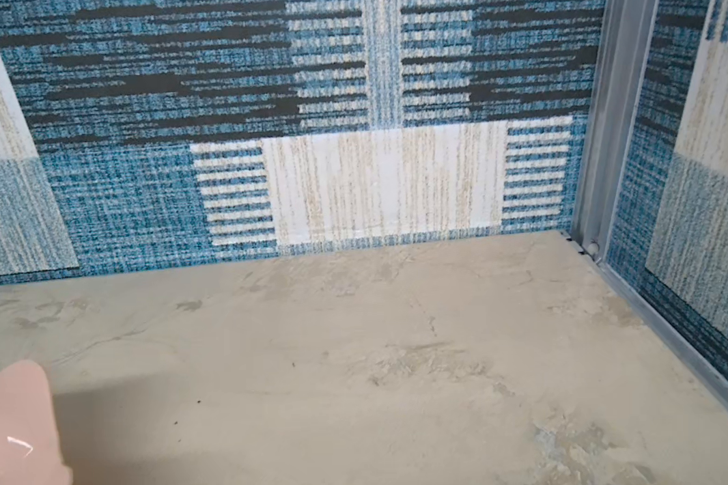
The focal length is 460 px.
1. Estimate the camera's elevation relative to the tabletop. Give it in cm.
22.5 centimetres
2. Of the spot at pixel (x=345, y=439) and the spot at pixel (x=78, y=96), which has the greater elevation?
the spot at pixel (x=78, y=96)
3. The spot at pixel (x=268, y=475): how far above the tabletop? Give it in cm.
0.0 centimetres
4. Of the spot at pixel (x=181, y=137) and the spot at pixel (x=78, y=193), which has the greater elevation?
the spot at pixel (x=181, y=137)
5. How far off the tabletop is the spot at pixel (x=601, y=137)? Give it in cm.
8.9 centimetres
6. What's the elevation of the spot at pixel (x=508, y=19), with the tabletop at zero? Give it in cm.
19.4 centimetres
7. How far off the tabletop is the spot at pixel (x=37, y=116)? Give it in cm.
13.6 centimetres
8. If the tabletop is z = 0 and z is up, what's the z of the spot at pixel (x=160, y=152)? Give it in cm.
9.7 centimetres
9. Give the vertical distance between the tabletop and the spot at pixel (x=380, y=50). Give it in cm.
17.4 centimetres
